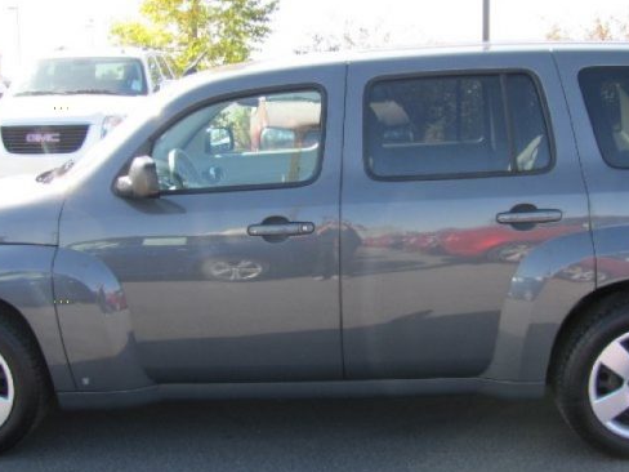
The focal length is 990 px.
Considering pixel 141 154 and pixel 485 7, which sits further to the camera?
pixel 485 7

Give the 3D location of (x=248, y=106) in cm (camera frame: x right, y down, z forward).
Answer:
(-31, -60, 457)

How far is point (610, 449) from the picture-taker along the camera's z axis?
445 cm

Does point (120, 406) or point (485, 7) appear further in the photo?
point (485, 7)

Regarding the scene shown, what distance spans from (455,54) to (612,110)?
0.76 m

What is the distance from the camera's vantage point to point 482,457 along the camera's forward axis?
14.9ft

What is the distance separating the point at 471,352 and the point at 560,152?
0.98m

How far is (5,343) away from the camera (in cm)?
441

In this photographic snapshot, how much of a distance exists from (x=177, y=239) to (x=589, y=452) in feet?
7.02

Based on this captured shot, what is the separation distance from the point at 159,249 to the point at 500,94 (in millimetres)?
1691

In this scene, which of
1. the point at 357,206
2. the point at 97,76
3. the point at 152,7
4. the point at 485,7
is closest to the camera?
the point at 357,206

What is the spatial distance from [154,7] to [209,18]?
4.23ft

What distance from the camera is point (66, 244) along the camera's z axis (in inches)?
172

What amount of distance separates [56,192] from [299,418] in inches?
65.9

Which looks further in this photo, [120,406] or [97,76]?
[97,76]

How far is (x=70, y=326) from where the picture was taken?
4.38 meters

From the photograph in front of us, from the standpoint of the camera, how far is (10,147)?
1069 cm

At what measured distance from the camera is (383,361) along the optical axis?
176 inches

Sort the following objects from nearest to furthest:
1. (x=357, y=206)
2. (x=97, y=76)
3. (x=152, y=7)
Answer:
(x=357, y=206), (x=97, y=76), (x=152, y=7)

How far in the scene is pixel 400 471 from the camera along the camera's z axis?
439 cm

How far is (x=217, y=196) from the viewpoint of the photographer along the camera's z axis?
14.5 ft

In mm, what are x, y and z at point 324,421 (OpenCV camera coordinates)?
(49, 939, 5012)

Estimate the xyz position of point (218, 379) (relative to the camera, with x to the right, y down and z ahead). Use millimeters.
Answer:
(-439, 656, 4507)
